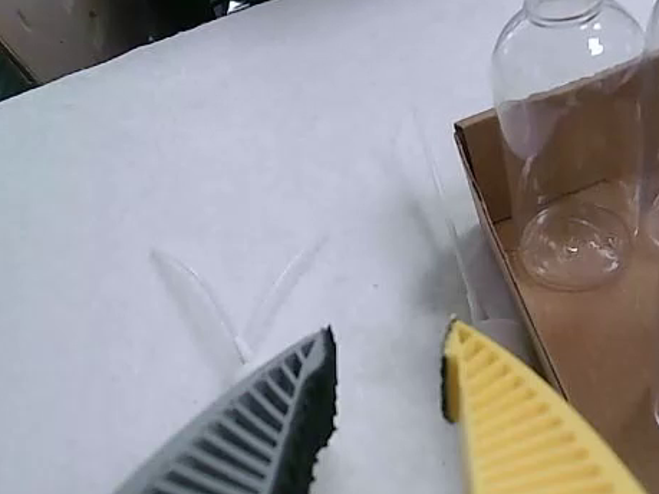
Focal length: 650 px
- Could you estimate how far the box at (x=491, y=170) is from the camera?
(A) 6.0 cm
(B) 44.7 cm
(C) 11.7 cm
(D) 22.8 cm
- D
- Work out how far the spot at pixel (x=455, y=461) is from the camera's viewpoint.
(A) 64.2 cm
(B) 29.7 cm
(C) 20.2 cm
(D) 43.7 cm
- C
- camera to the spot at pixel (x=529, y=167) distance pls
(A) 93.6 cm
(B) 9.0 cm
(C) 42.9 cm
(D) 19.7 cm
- D
